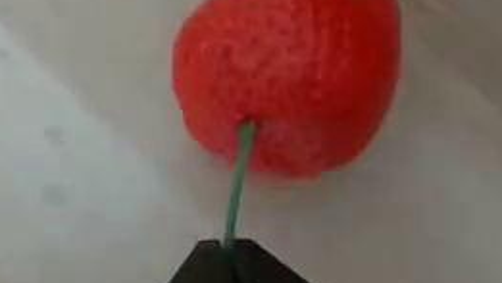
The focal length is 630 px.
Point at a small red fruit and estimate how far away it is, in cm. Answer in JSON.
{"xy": [289, 45], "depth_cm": 10.2}
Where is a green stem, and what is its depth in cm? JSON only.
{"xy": [251, 126], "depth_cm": 10.6}
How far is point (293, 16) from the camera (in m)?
0.103
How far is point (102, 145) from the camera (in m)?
0.132
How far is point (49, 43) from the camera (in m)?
0.136
